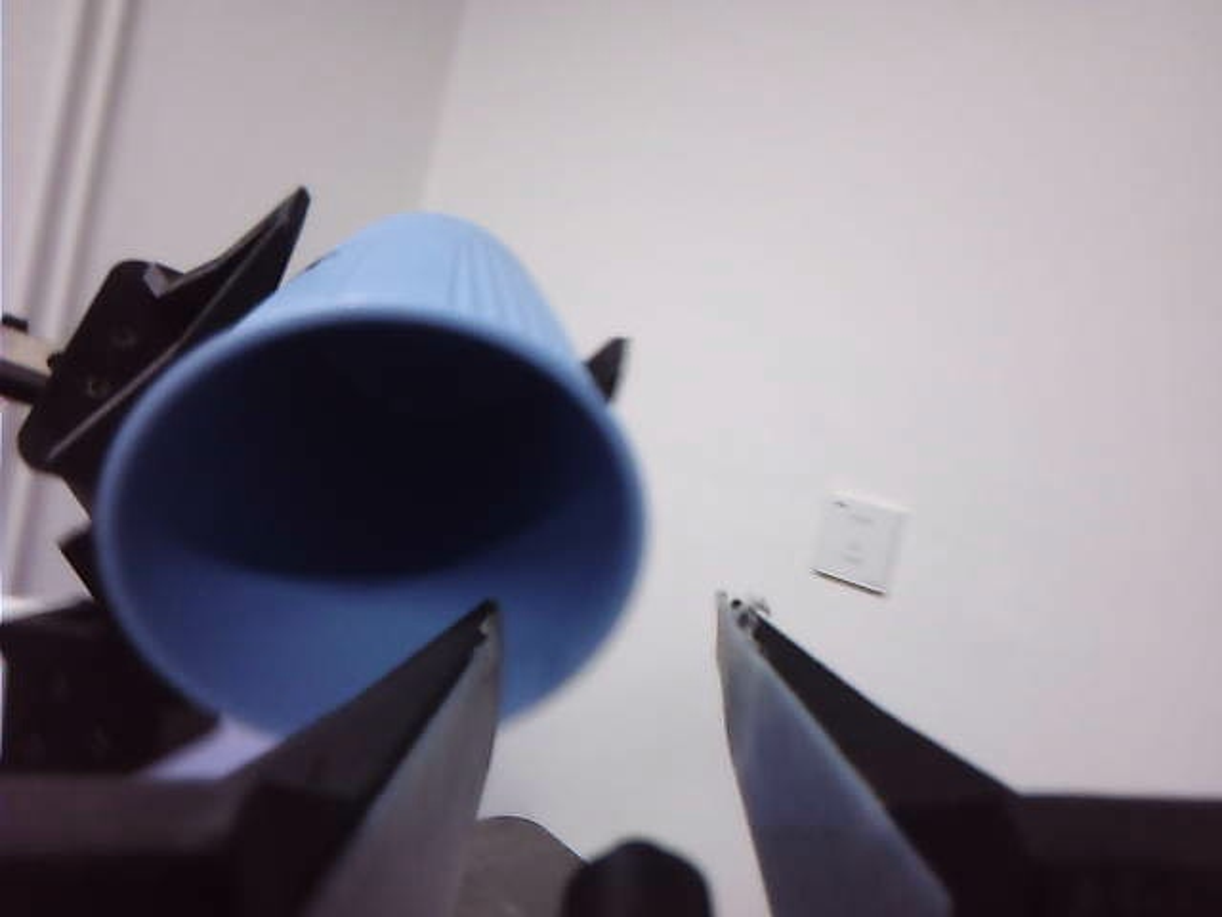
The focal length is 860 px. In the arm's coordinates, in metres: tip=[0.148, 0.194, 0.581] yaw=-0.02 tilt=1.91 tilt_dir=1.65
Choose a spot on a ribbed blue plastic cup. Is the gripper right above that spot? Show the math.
Ribbed blue plastic cup: pixel (392, 453)
Spot straight below the gripper: (625, 622)
Error right in the picture ≈ -0.059 m
Error up in the picture ≈ 0.068 m
Picture right, in the arm's axes = (cos(yaw), sin(yaw)) = (cos(-0.02), sin(-0.02)) = (1.000, -0.020)
Picture up, in the arm's axes = (-sin(yaw), cos(yaw)) = (0.020, 1.000)
Move = error right × picture right + error up × picture up = -0.059 × (1.000, -0.020) + 0.068 × (0.020, 1.000) = (-0.058, 0.069) m
Target = tip + move = (0.148, 0.194) + (-0.058, 0.069) = (0.090, 0.263) m
Length of the move = √((-0.058)² + 0.069²) = 0.090 m
Lined up (within 0.02 m)? 0.090 ≥ 0.02, so no
